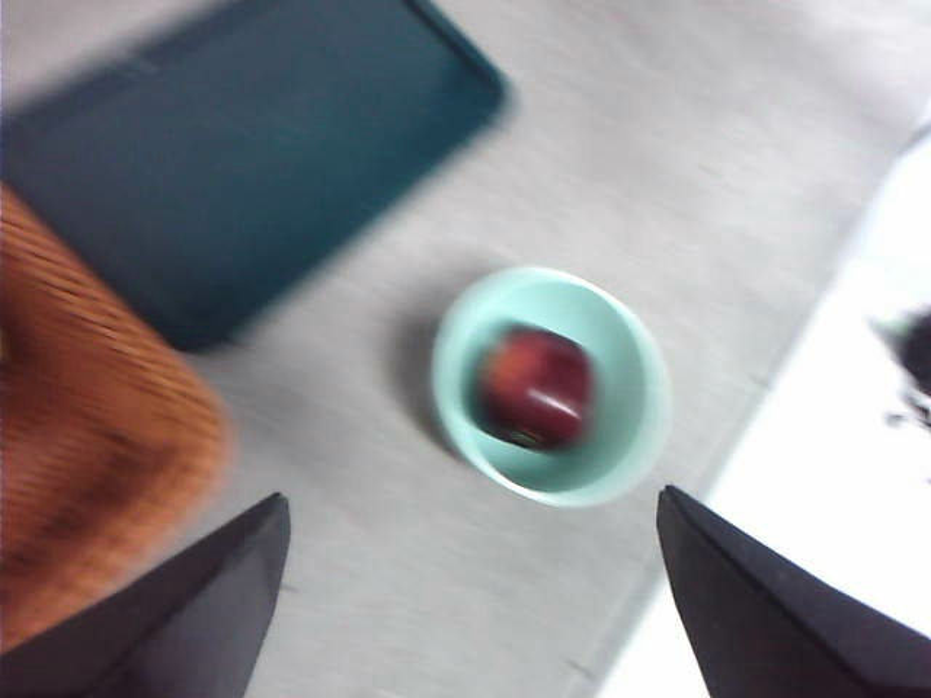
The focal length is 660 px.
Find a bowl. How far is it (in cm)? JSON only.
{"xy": [586, 473], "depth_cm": 34.9}
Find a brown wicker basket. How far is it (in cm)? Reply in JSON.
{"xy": [111, 429], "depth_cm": 29.5}
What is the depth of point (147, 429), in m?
0.283
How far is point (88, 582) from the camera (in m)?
0.237
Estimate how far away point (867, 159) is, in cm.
54.2
